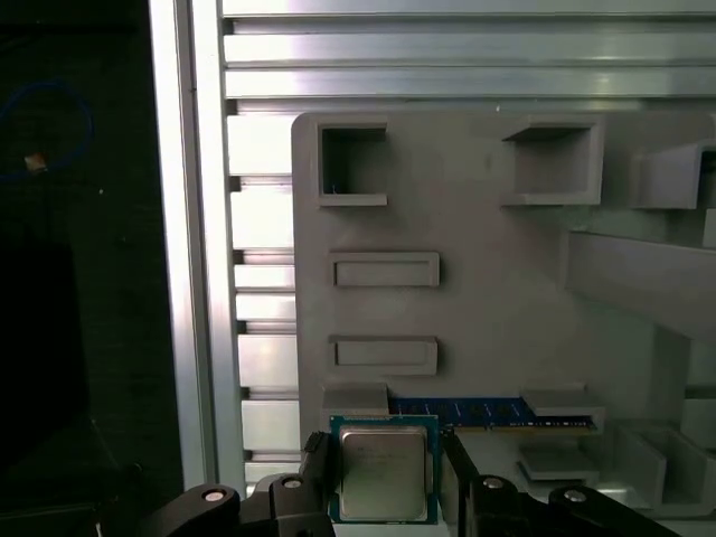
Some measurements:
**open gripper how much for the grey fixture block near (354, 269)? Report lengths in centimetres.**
Best guess: 1.7 centimetres.

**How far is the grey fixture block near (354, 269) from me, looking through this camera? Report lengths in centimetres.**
22.8 centimetres.

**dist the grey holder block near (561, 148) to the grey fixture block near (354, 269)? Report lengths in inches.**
Best guess: 4.6 inches.

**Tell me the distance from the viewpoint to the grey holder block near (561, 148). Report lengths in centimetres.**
The grey holder block near (561, 148) sits about 21.2 centimetres away.

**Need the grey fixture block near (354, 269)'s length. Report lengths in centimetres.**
Roughly 5.6 centimetres at its longest.

